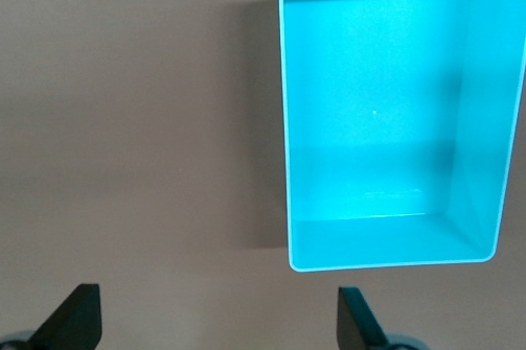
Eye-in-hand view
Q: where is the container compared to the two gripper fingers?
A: it's on the surface further up the view, above the right finger and up to the right of the left one.
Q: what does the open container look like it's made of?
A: smooth, shiny plastic
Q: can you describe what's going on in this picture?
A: a bright blue, open-topped bin sits on a plain greyish-brown surface, partly cut off at the top of the view. it looks empty, and it casts a shadow to its left. two black gripper fingers poke in from the bottom edge.
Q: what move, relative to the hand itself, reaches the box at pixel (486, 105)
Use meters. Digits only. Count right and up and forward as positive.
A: [0.278, 0.075, 0.292]
